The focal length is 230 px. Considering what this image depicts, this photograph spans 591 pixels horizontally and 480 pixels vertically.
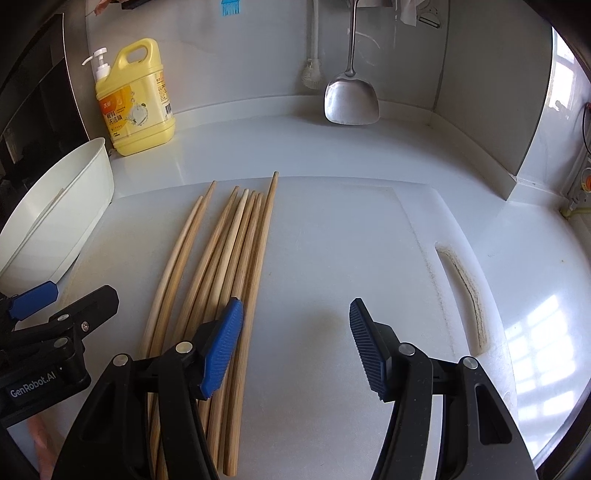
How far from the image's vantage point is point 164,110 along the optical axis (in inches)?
12.02

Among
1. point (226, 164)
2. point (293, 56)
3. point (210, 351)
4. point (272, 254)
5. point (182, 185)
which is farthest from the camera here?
point (293, 56)

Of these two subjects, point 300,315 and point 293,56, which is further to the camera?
point 293,56

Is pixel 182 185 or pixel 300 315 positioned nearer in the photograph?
pixel 300 315

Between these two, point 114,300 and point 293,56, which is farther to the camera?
point 293,56

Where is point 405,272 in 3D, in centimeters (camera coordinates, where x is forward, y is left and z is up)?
(14.8, -7.9, -2.2)

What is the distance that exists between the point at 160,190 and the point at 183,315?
16.9cm

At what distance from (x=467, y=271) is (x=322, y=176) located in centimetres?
16.4

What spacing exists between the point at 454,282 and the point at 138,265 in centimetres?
25.4

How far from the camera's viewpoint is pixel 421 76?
1.089ft

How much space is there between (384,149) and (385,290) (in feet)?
0.78

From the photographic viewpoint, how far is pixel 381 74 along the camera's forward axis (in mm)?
342

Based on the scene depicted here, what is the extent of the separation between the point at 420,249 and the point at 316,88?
355 mm

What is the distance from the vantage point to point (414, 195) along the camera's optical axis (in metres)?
0.21

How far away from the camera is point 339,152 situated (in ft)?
0.92

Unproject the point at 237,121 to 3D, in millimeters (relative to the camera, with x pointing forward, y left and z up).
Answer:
(381, 109, 226)

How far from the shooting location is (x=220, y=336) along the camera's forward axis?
83 millimetres

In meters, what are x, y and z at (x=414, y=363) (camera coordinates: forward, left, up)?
(0.061, -0.041, -0.042)

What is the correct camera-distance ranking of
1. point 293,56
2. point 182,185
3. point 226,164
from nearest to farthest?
point 182,185 < point 226,164 < point 293,56

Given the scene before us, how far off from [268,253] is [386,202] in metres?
0.12

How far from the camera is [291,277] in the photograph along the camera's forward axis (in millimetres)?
147

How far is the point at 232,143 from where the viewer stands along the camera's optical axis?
1.012 feet

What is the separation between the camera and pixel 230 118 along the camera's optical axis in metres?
0.39
